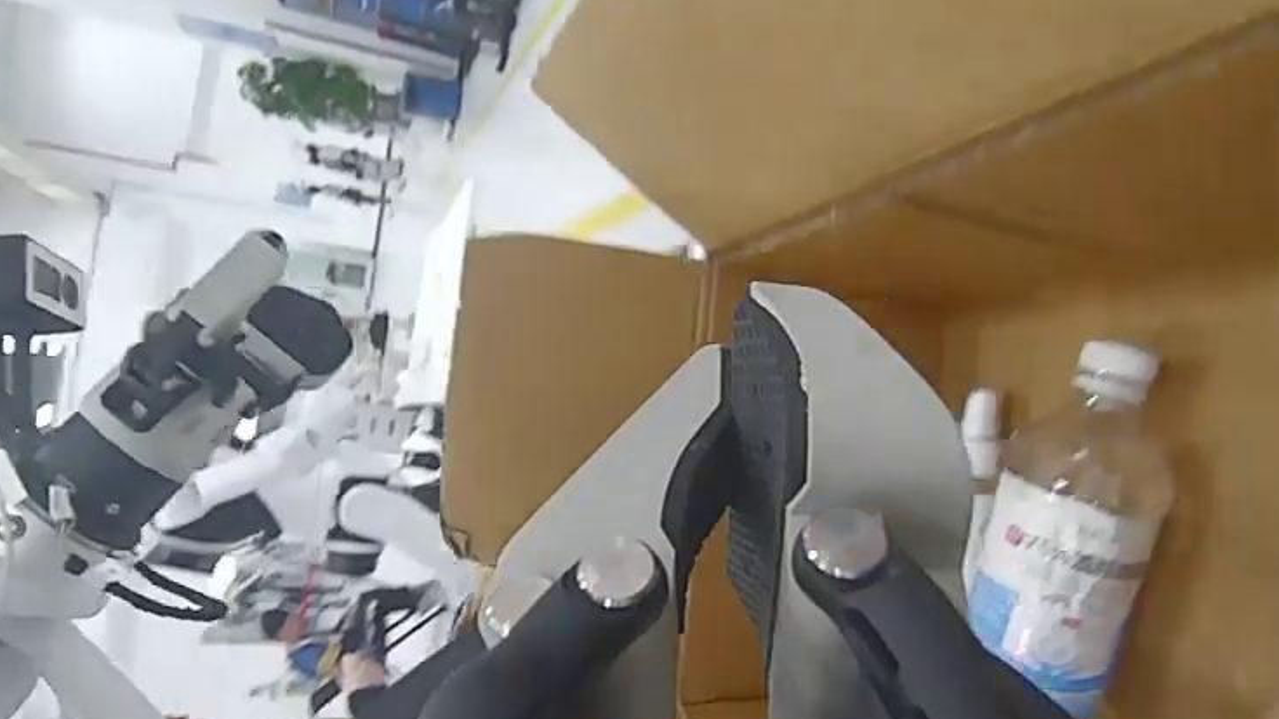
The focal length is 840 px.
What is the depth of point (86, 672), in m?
0.382
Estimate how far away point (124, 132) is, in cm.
601.3
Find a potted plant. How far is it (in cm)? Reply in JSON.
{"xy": [308, 85], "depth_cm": 577.8}
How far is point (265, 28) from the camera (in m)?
5.315
